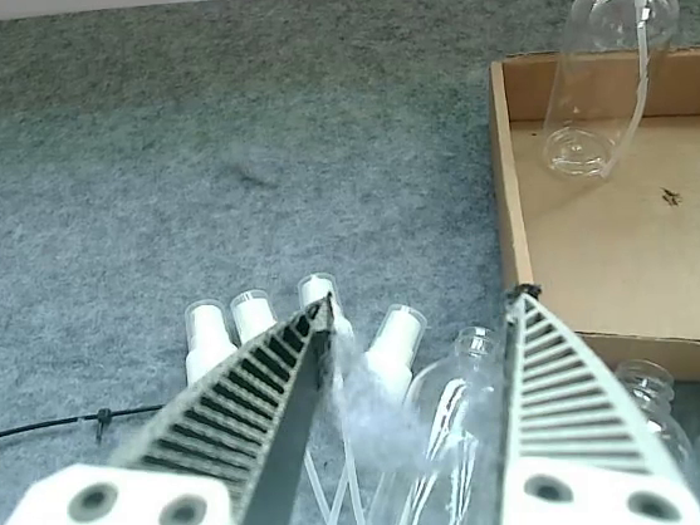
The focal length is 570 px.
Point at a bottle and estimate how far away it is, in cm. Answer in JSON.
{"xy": [626, 11], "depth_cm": 21.9}
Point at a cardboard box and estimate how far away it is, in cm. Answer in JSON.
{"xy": [642, 268], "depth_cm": 24.9}
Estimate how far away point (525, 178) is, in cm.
28.6
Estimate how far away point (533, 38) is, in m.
0.355
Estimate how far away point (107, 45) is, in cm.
40.0
